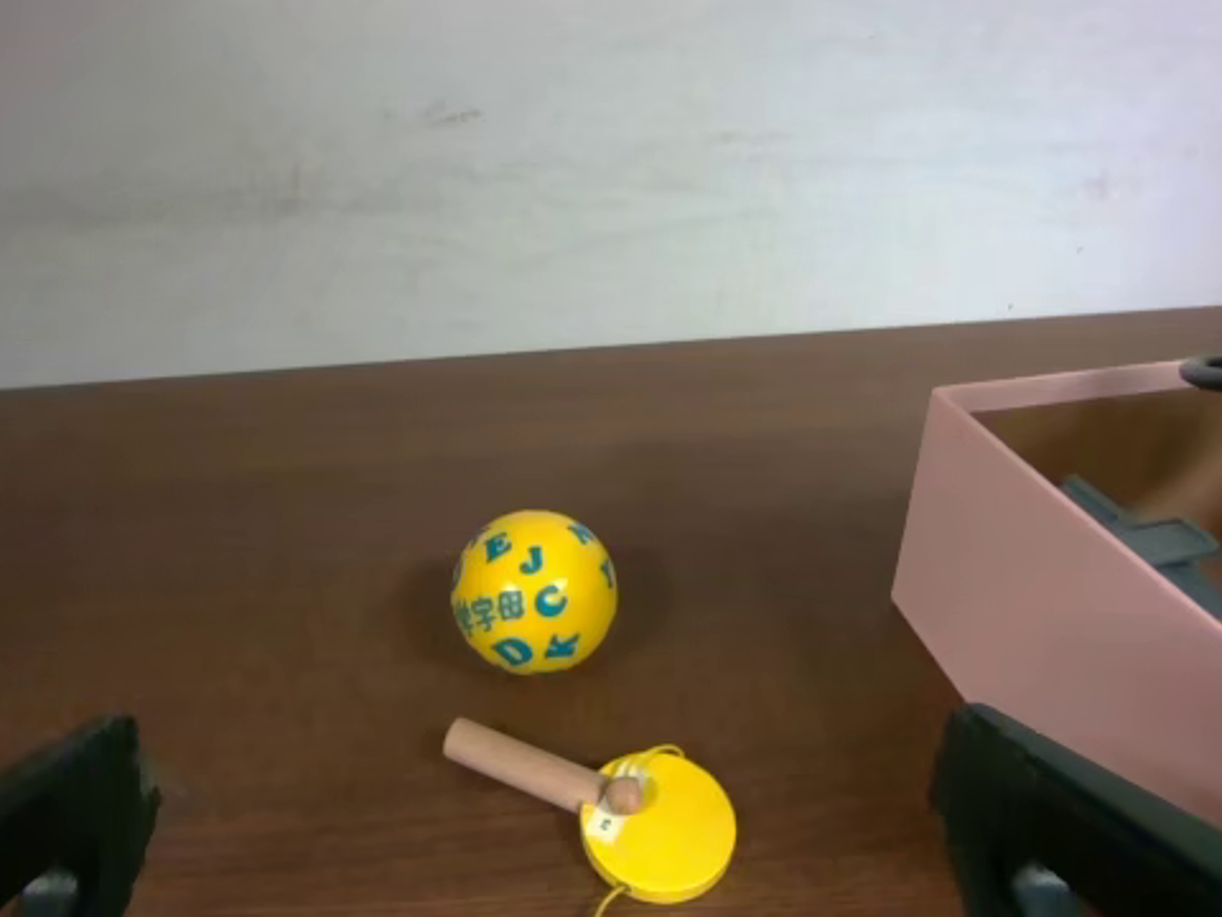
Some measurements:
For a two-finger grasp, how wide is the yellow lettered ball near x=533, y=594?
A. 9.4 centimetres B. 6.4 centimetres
B
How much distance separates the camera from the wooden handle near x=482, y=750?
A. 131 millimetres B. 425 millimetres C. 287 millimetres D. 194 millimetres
C
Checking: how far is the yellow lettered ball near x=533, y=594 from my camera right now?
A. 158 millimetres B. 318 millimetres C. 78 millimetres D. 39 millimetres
B
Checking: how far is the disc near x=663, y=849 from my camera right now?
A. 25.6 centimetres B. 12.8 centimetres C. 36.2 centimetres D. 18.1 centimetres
A
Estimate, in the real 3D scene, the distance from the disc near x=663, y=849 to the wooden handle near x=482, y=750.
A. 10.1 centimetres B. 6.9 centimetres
B
